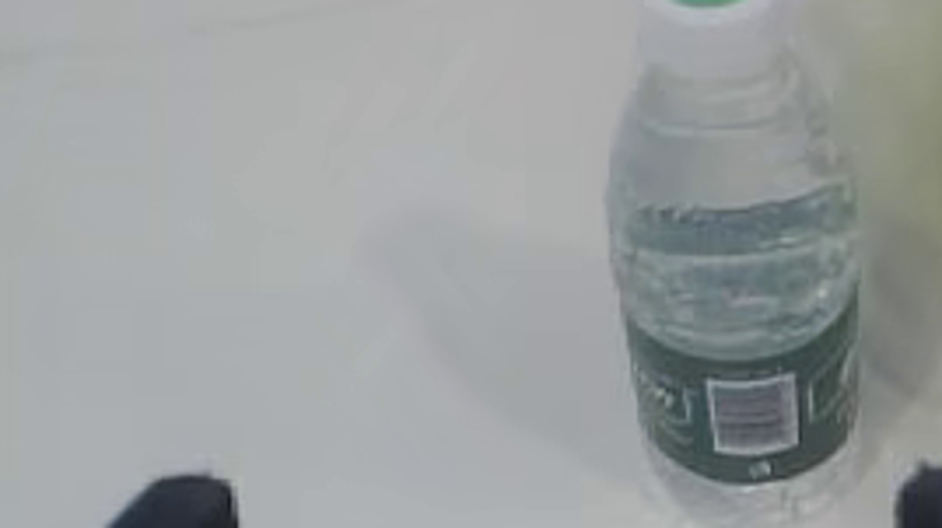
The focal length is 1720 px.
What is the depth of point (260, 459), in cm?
49.5
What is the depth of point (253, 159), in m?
0.579
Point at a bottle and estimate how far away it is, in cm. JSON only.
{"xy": [737, 253], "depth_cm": 38.0}
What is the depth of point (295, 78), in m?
0.602
